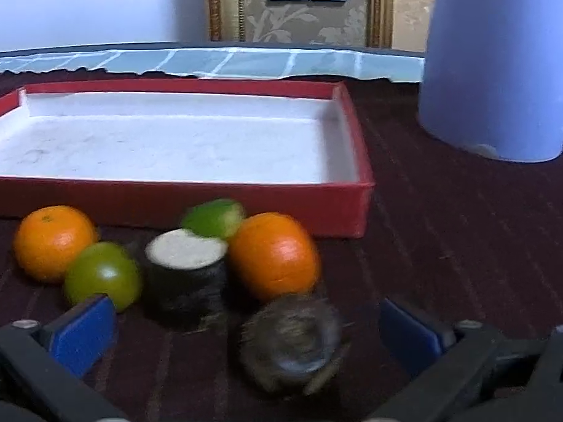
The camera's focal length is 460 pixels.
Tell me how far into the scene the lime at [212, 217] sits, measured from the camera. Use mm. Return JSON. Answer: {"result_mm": 214}
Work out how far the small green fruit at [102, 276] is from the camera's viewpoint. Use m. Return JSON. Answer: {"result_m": 0.189}
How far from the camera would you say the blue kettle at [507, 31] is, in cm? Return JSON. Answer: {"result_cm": 29.9}
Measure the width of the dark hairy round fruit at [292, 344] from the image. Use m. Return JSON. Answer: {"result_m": 0.041}
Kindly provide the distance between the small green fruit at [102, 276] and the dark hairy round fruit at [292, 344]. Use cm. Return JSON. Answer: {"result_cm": 8.6}
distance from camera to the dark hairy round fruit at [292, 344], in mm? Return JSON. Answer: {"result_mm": 159}
